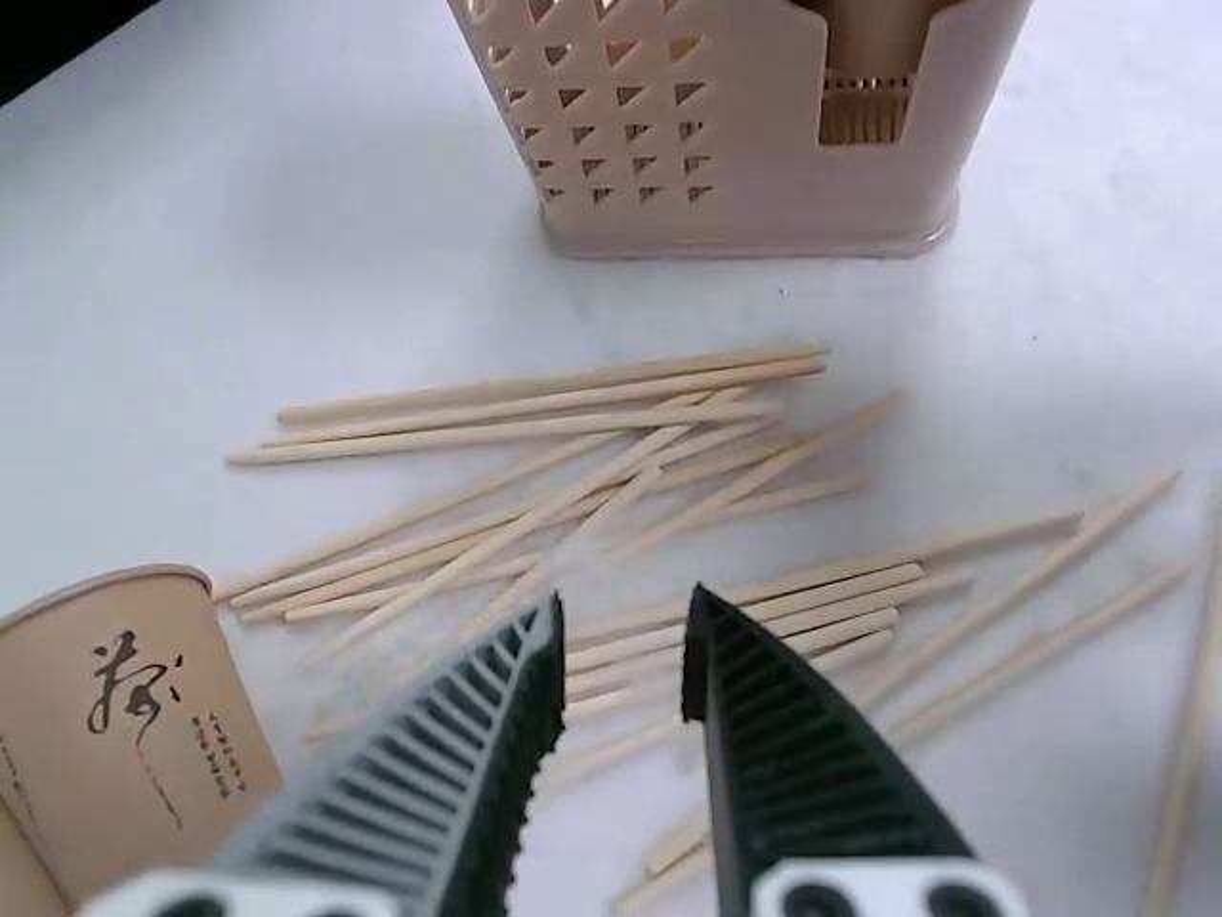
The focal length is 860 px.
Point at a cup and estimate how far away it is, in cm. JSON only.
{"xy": [115, 725], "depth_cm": 22.3}
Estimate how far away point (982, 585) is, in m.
0.259
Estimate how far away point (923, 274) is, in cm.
29.5
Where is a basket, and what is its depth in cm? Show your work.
Pixel: (728, 136)
Endpoints: (508, 129), (978, 129)
Size in pixels = 978 - 508 = 470 px
True size ≈ 13.2 cm
Depth = focal length × true size / size in pixels = 860 × 13.2 / 470 = 24.2 cm
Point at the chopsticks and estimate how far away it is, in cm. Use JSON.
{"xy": [573, 480], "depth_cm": 29.0}
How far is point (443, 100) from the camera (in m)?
0.352
